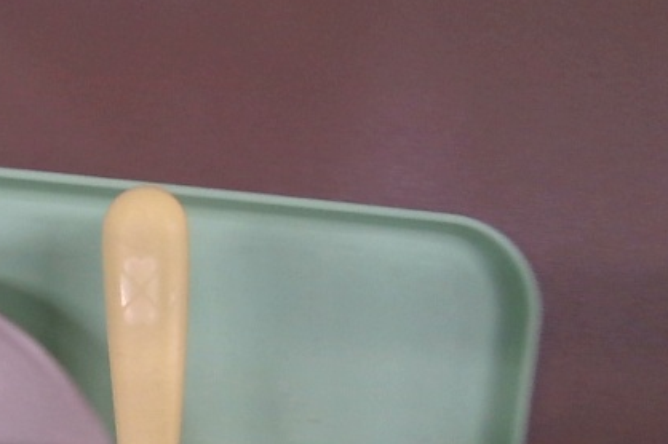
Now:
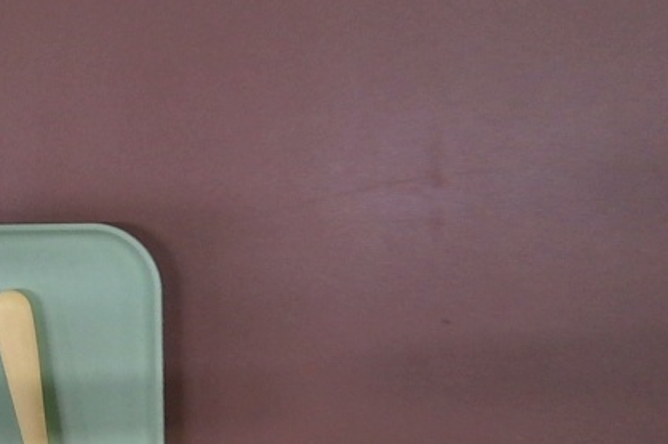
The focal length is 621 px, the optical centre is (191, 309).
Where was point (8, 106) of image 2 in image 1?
[337, 42]
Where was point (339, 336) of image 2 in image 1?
out of view
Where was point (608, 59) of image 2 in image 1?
out of view
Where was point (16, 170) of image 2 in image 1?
[335, 133]
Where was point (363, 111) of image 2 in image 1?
out of view
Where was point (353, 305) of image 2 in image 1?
out of view
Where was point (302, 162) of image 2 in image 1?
out of view
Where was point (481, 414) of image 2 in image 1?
out of view
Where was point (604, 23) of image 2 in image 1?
out of view
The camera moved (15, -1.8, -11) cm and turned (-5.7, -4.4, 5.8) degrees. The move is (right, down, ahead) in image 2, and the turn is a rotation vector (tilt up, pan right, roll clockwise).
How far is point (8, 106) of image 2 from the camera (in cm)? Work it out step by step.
Match in image 1: (337, 42)
Lens distortion: small
Without the rotation = (337, 42) rotated by (5.7, 4.4, -5.8) degrees = (364, -58)
Disparity in x = 364 - 8 = 356 px
Pixels from centre = 364 - 191 = 173 px
Depth = (focal length · move right - pixels from centre · move ahead) / disparity = (621 · 15 - 173 · (-11)) / 356 = (9315 - (-1903)) / 356 = 11218 / 356 = 31.5 cm
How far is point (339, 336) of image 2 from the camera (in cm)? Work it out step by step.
Match in image 1: out of view, so can't triangulate
Depth by eye ≈ 32.3 cm
